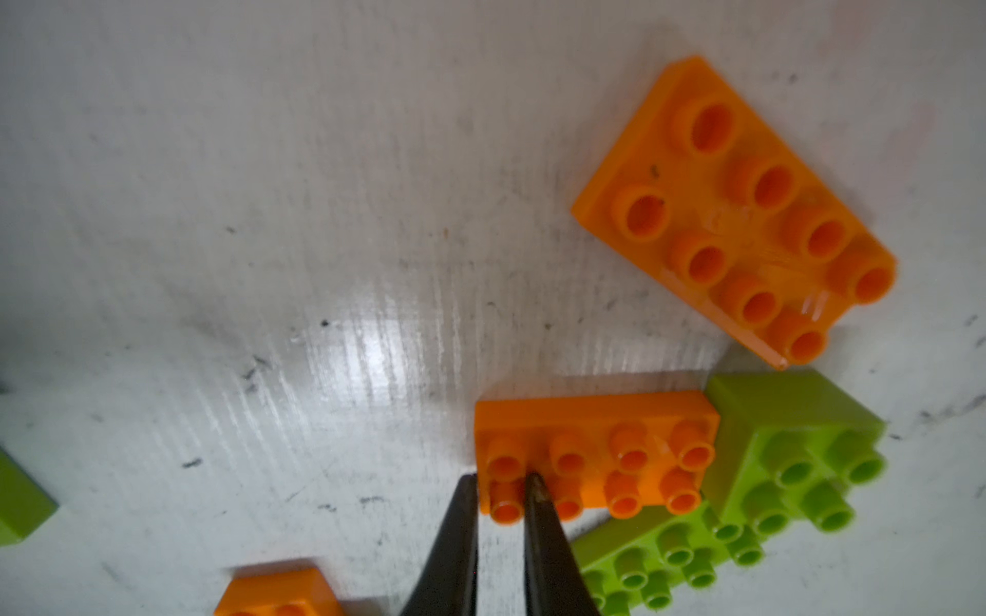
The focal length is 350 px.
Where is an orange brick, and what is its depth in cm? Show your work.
Position in the image: (596, 453)
Endpoints: (476, 464), (715, 451)
Span in the image = √((715 − 476)² + (464 − 451)²) = 239 px
Real span ≈ 6.2 cm
Distance from the camera = focal length × real span / span in the image = 350 × 6.2 / 239 = 9.1 cm
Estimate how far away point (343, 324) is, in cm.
9.0
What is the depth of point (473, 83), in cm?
7.1
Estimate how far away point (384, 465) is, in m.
0.109
